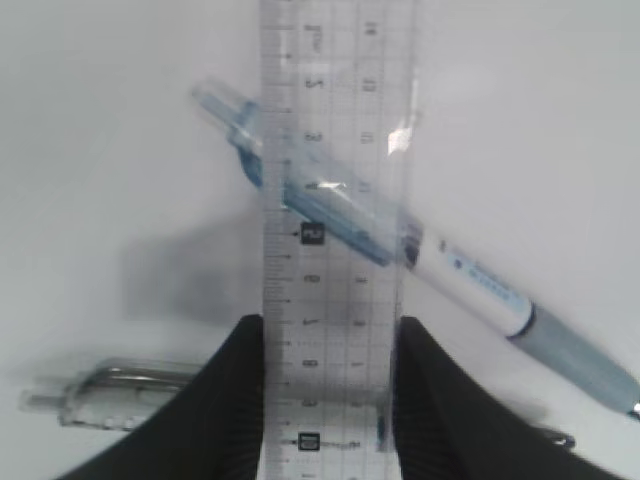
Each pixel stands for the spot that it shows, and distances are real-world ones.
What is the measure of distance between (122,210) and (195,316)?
33 mm

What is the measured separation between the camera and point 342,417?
0.407ft

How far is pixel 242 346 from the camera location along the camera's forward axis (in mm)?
101

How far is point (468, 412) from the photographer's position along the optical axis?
0.256 ft

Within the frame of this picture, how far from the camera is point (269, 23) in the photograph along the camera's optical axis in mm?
106

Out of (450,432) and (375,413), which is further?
(375,413)

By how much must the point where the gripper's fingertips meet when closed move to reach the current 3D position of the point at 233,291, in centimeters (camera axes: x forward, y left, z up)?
(0.9, 2.5, 1.4)

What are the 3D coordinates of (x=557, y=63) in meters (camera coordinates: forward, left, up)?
(0.114, -0.054, 0.037)

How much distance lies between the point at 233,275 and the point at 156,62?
0.178ft

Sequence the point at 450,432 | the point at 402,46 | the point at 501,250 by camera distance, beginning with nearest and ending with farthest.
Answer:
the point at 450,432, the point at 402,46, the point at 501,250

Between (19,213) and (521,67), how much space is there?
12.5 cm

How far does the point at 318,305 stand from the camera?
4.65 inches

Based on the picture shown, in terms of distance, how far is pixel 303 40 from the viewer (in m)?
0.10

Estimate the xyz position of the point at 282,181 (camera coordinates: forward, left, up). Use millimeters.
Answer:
(111, 9, 10)

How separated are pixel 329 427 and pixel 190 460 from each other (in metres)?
0.07

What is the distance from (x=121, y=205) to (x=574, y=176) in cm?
11.1

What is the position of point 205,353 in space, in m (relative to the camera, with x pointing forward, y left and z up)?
(0.132, 0.031, -0.035)

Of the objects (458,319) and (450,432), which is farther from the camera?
(458,319)

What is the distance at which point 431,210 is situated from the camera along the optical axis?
121mm

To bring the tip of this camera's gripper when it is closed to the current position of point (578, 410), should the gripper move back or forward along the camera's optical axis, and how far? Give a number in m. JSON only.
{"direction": "forward", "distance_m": 0.019}

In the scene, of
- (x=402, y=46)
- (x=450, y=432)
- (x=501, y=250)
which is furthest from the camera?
(x=501, y=250)

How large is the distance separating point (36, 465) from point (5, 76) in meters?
0.11

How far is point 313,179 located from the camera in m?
0.11

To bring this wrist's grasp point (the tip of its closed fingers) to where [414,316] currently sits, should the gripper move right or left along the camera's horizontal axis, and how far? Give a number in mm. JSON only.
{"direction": "right", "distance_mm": 22}

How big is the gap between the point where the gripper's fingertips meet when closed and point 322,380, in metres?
0.008

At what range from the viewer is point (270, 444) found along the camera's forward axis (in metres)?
0.13

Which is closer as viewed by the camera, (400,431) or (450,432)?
(450,432)
